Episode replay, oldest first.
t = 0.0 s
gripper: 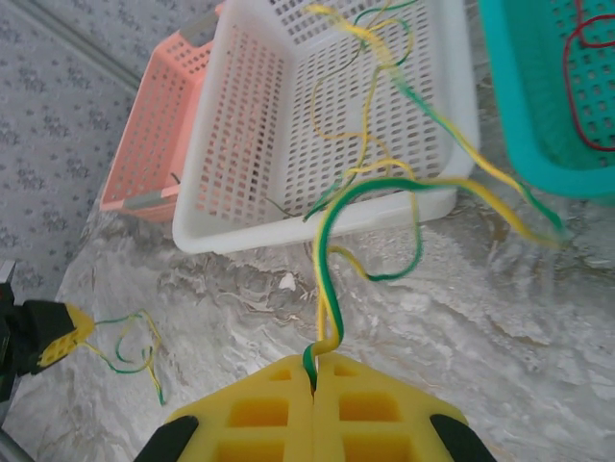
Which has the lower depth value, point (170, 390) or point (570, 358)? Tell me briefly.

Point (570, 358), it seems.

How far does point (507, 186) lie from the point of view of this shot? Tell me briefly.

Depth: 0.291 m.

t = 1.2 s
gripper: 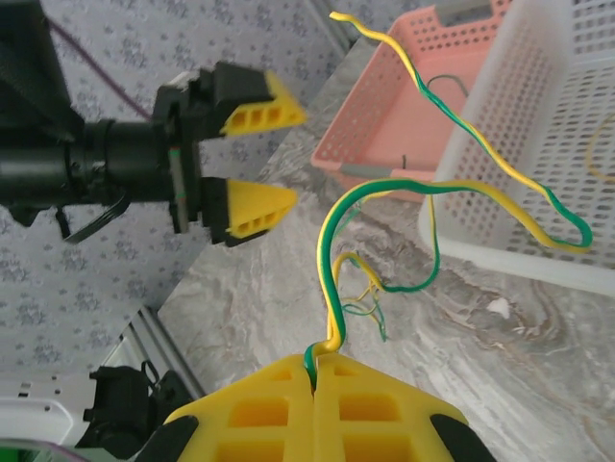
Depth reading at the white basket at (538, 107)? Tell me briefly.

About 0.427 m.

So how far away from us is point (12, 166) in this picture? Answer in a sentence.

It's 0.222 m away.

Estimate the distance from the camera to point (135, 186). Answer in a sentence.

It's 0.245 m away.

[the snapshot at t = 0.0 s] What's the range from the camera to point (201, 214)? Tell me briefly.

0.356 m or so.

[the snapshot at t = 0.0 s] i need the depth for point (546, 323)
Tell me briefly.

Maybe 0.245 m.

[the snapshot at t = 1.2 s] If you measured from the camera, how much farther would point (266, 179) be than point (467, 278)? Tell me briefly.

About 0.333 m further away.

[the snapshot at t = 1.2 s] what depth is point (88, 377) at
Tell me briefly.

0.423 m or so.

